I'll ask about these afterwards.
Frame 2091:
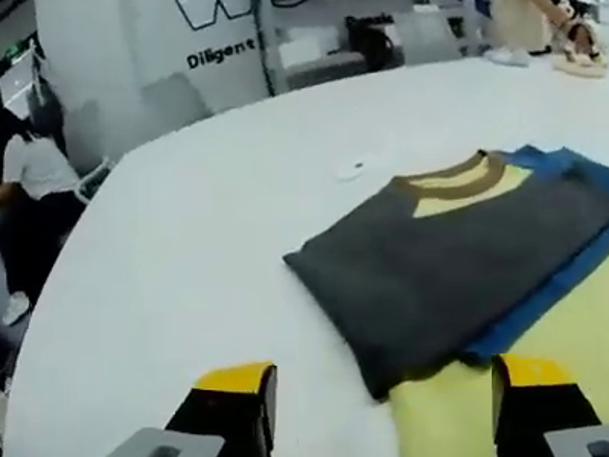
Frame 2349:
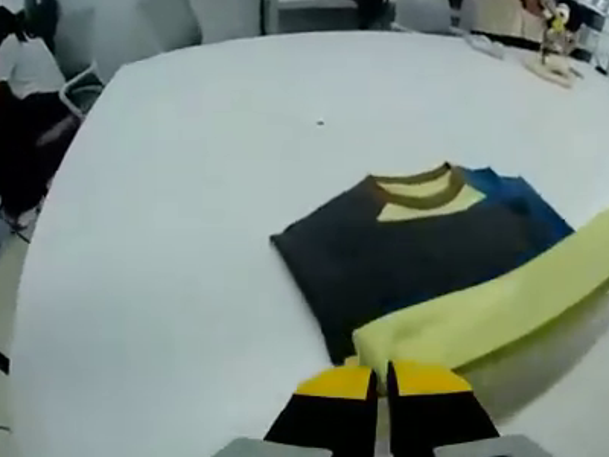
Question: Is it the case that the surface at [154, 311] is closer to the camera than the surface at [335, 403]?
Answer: no

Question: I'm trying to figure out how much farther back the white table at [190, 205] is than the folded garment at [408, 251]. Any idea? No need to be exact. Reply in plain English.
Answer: Something like 67 millimeters.

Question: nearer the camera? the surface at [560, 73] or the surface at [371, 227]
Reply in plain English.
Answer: The surface at [371, 227] is closest.

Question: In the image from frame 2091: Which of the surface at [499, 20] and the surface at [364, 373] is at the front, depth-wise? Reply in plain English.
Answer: Should be the surface at [364, 373].

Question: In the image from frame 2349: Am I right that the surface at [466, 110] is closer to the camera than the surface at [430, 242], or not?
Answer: no

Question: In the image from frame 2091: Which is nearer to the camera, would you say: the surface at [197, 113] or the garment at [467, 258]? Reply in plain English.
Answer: It's the garment at [467, 258].

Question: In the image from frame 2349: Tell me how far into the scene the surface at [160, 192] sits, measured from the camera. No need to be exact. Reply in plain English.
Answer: Roughly 393 millimeters from the viewpoint.

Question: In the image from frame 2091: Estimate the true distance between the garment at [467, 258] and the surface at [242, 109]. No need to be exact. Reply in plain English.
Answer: Best guess: 782 millimeters.

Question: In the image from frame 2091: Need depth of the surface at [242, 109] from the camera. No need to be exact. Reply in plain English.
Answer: Around 845 millimeters.

